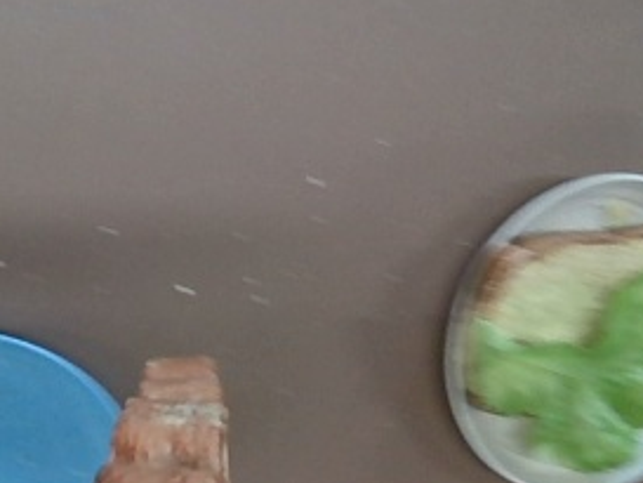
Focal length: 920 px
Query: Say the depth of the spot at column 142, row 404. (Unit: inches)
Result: 6 in
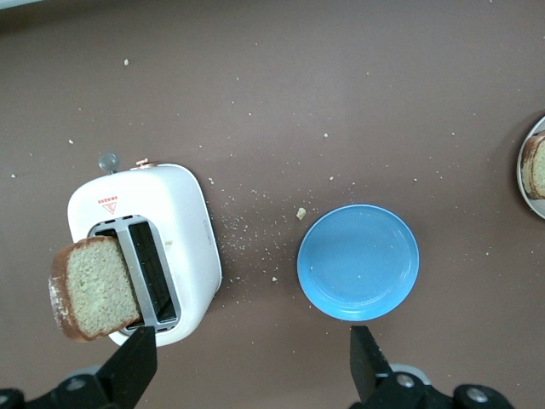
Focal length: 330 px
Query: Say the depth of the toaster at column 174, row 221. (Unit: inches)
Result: 15 in
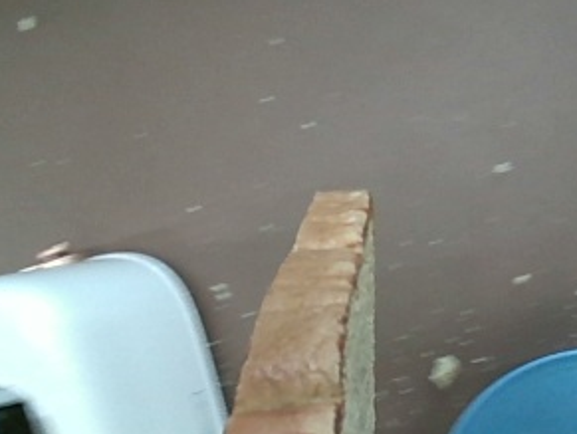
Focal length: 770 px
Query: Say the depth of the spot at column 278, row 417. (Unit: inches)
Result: 5 in
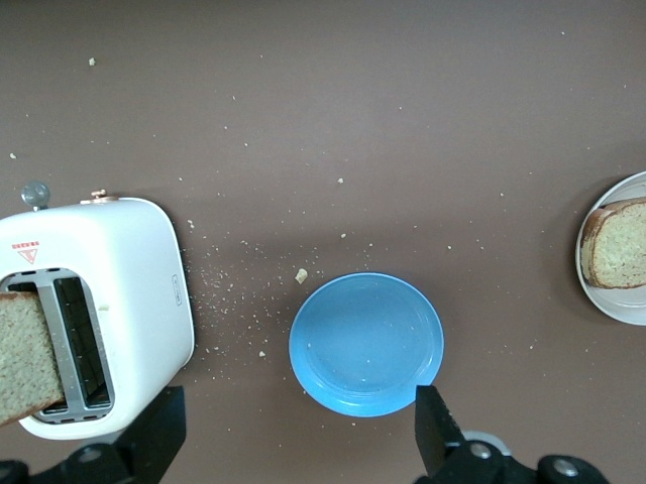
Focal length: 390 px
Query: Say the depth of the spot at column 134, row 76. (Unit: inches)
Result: 18 in
